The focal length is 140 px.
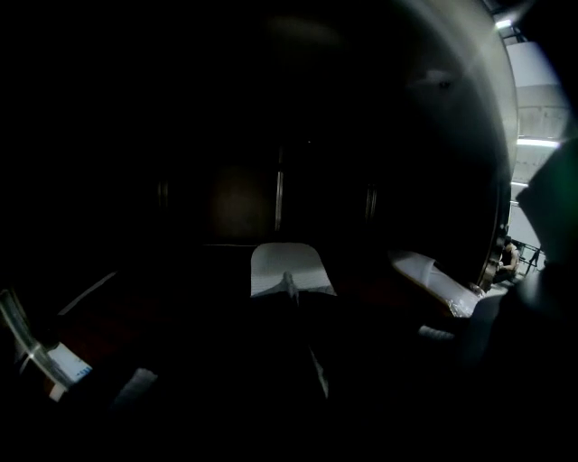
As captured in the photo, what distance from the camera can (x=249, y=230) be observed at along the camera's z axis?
0.409 meters

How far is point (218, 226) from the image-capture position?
38.6cm

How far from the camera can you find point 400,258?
0.846ft

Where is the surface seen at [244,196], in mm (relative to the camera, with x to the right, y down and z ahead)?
(-135, -95, 386)

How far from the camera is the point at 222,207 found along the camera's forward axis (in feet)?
1.243

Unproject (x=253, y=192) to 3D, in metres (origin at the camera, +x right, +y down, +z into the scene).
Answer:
(-0.108, -0.106, 0.389)

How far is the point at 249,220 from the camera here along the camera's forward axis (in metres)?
0.403

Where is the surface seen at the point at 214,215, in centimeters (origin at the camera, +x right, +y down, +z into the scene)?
(-22.6, -4.0, 37.8)

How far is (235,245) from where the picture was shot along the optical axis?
40.1cm

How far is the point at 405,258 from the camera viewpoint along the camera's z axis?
0.812 ft

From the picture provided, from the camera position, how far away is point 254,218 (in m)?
0.405

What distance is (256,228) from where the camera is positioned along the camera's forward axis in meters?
0.413
